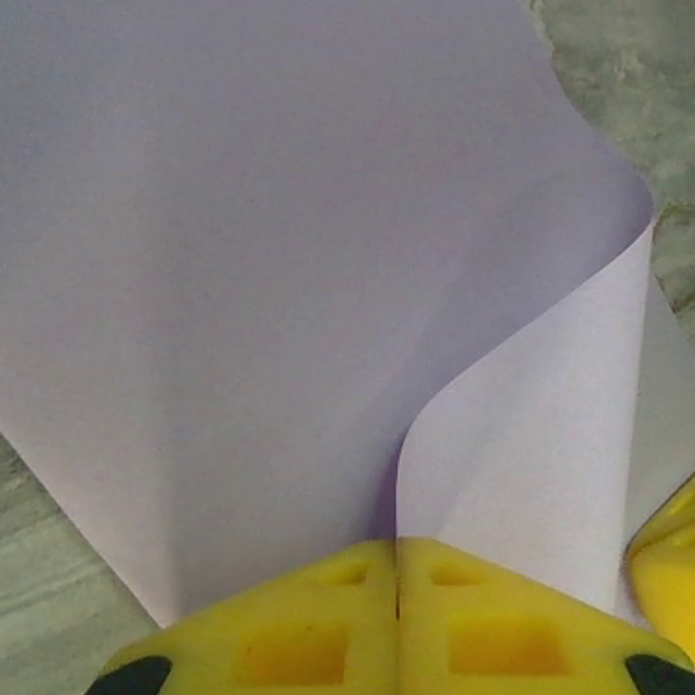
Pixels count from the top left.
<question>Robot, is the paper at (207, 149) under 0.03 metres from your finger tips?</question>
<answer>nope</answer>
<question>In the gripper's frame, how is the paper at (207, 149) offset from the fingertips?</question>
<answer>0.024 metres left, 0.050 metres up, 0.022 metres forward</answer>
